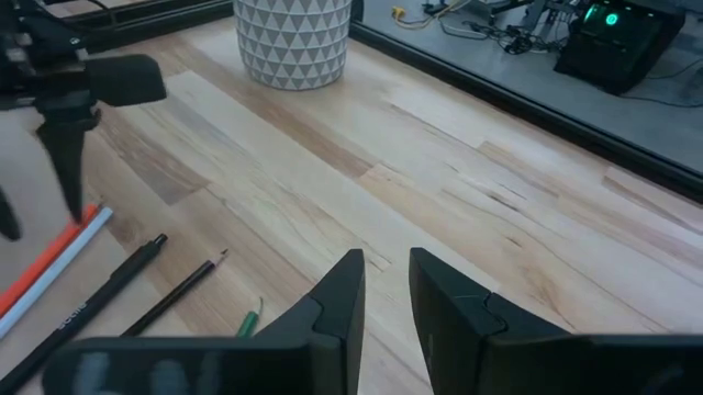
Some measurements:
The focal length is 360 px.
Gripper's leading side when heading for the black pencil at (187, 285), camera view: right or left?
left

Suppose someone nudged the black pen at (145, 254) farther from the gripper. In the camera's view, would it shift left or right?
left

